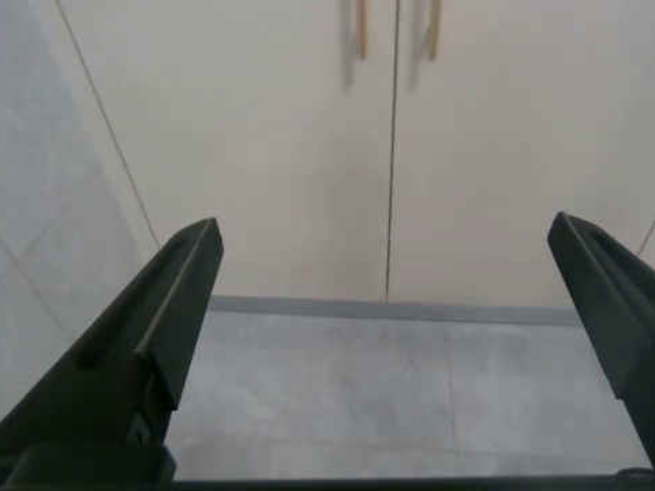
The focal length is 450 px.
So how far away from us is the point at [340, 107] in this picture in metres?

0.589 m.

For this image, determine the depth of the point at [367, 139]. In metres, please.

Roughly 0.615 m from the viewpoint.

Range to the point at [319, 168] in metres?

Close to 0.654 m.

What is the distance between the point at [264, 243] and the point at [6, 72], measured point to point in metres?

approx 0.407 m

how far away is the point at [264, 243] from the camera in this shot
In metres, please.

0.766 m from the camera.

